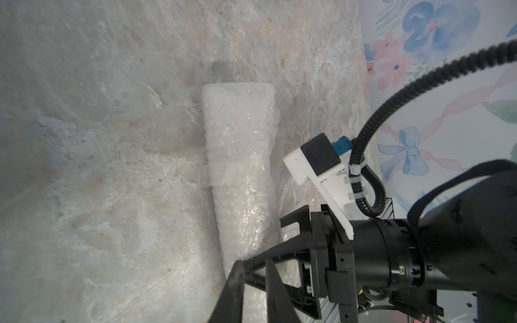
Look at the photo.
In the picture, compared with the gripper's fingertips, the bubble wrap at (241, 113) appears higher.
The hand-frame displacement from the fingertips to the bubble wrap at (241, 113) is 1.3 centimeters to the left, 5.0 centimeters up and 11.2 centimeters forward.
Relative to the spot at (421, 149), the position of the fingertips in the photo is lower.
